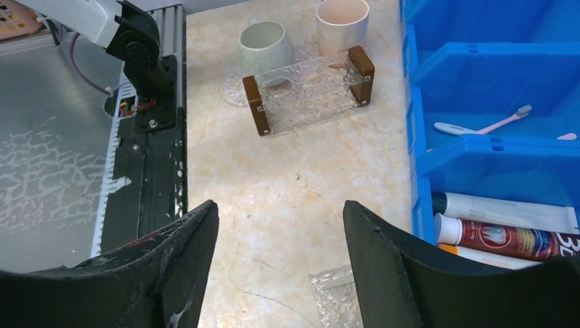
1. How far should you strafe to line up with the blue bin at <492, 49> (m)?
0.26 m right
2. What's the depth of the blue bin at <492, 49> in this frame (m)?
around 0.37 m
